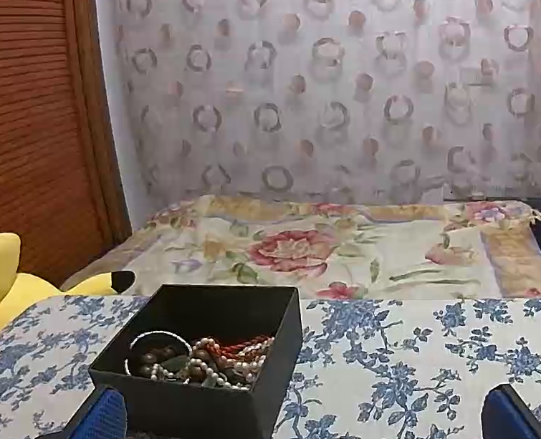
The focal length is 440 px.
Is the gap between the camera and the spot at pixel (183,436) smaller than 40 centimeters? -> Yes.
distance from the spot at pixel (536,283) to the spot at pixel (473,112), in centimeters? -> 129.2 centimeters.
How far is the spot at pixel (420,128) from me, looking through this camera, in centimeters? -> 204.6 centimeters.
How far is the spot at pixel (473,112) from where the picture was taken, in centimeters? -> 194.5 centimeters.
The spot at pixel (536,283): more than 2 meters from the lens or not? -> No.
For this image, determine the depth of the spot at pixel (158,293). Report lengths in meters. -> 0.383 meters.
